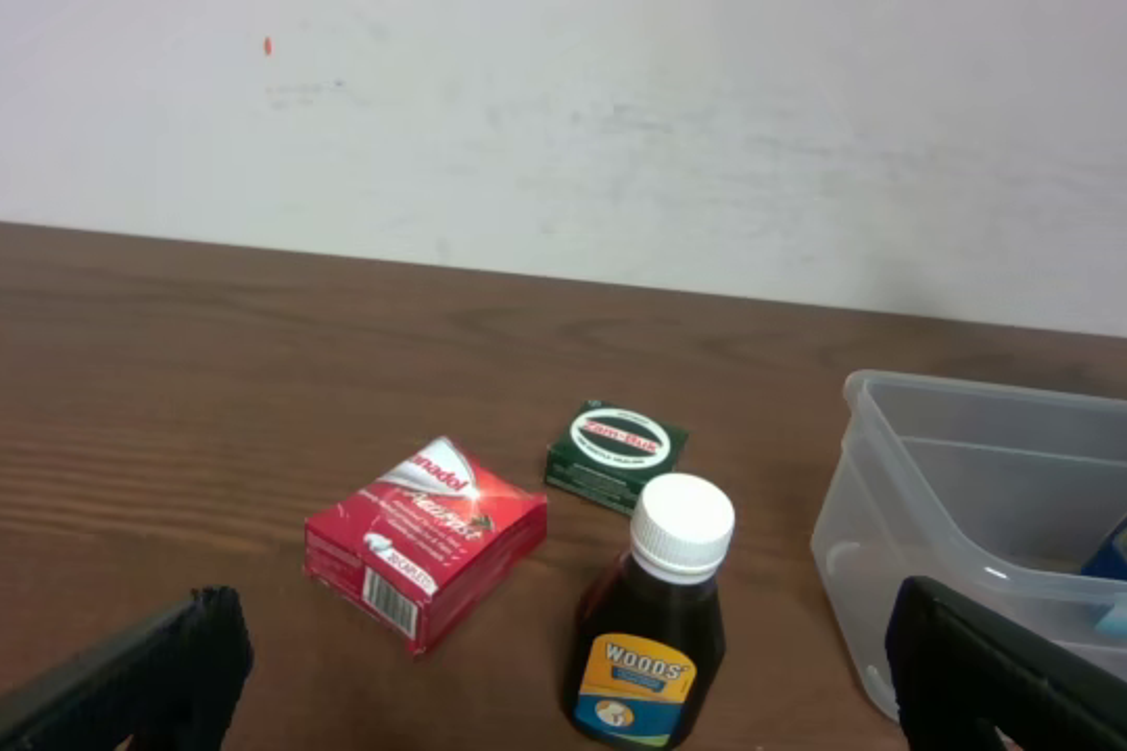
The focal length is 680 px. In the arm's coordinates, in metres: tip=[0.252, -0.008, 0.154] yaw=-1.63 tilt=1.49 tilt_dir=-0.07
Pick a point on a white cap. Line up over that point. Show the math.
White cap: at (683, 518)
Going straight down, the gripper lands: below the picture
Gap right in the picture ≈ 0.048 m
Gap up in the picture ≈ 0.089 m
Picture right, in the arm's axes = (cos(yaw), sin(yaw)) = (cos(-1.63), sin(-1.63)) = (-0.059, -0.998)
Picture up, in the arm's axes = (-sin(yaw), cos(yaw)) = (0.998, -0.059)
Move = gap right × picture right + gap up × picture up = 0.048 × (-0.059, -0.998) + 0.089 × (0.998, -0.059) = (0.086, -0.053) m
Goal = tip + move = (0.252, -0.008) + (0.086, -0.053) = (0.338, -0.061) m
Length of the move = √(0.086² + (-0.053)²) = 0.101 m
Lined up before the move (within 0.02 m)? 0.101 ≥ 0.02, so no
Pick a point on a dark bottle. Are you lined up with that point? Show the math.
Dark bottle: at (645, 647)
Going straight down, the gripper lands: below the picture
Gap right in the picture ≈ 0.046 m
Gap up in the picture ≈ 0.080 m
Picture right, in the arm's axes = (cos(yaw), sin(yaw)) = (cos(-1.63), sin(-1.63)) = (-0.059, -0.998)
Picture up, in the arm's axes = (-sin(yaw), cos(yaw)) = (0.998, -0.059)
Move = gap right × picture right + gap up × picture up = 0.046 × (-0.059, -0.998) + 0.080 × (0.998, -0.059) = (0.077, -0.051) m
Goal = tip + move = (0.252, -0.008) + (0.077, -0.051) = (0.329, -0.059) m
Length of the move = √(0.077² + (-0.051)²) = 0.092 m
Lined up (within 0.02 m)? 0.092 ≥ 0.02, so no
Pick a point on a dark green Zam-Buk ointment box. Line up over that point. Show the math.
Dark green Zam-Buk ointment box: at (618, 447)
Going straight down, the gripper lands: below the picture
Gap right in the picture ≈ 0.056 m
Gap up in the picture ≈ 0.235 m
Picture right, in the arm's axes = (cos(yaw), sin(yaw)) = (cos(-1.63), sin(-1.63)) = (-0.059, -0.998)
Picture up, in the arm's axes = (-sin(yaw), cos(yaw)) = (0.998, -0.059)
Move = gap right × picture right + gap up × picture up = 0.056 × (-0.059, -0.998) + 0.235 × (0.998, -0.059) = (0.231, -0.070) m
Goal = tip + move = (0.252, -0.008) + (0.231, -0.070) = (0.483, -0.078) m
Length of the move = √(0.231² + (-0.070)²) = 0.241 m
Lined up before the move (within 0.02 m)? 0.241 ≥ 0.02, so no
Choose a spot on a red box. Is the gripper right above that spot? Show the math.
Red box: at (414, 545)
Going straight down, the gripper lands: below the picture
Gap right in the picture ≈ -0.038 m
Gap up in the picture ≈ 0.140 m
Picture right, in the arm's axes = (cos(yaw), sin(yaw)) = (cos(-1.63), sin(-1.63)) = (-0.059, -0.998)
Picture up, in the arm's axes = (-sin(yaw), cos(yaw)) = (0.998, -0.059)
Move = gap right × picture right + gap up × picture up = -0.038 × (-0.059, -0.998) + 0.140 × (0.998, -0.059) = (0.142, 0.030) m
Goal = tip + move = (0.252, -0.008) + (0.142, 0.030) = (0.394, 0.022) m
Length of the move = √(0.142² + 0.030²) = 0.145 m
Lined up (within 0.02 m)? 0.145 ≥ 0.02, so no
